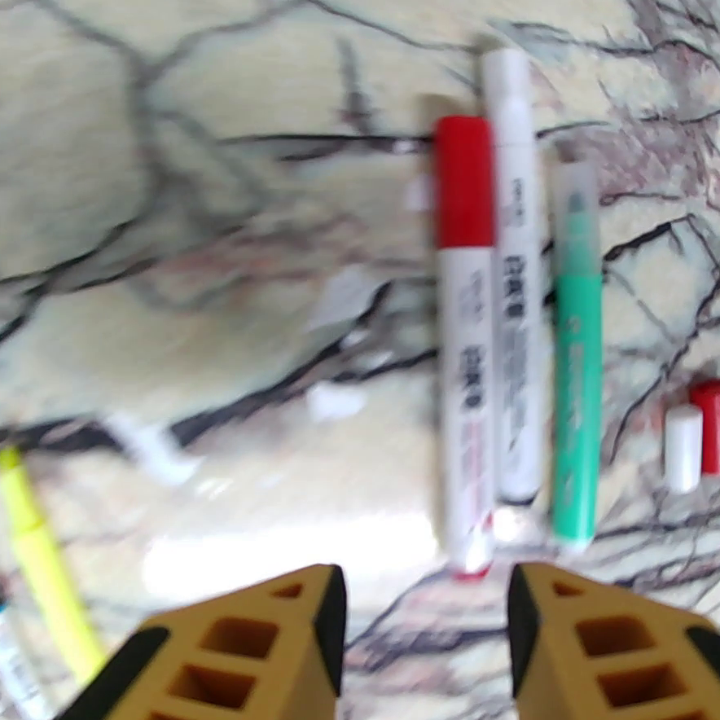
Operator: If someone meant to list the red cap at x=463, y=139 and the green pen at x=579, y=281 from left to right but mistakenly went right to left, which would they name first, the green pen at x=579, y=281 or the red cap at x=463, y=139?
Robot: the green pen
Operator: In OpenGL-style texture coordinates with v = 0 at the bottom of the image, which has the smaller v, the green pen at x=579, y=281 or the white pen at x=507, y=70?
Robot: the green pen
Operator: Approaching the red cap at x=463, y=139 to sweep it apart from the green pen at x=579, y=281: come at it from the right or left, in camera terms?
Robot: right
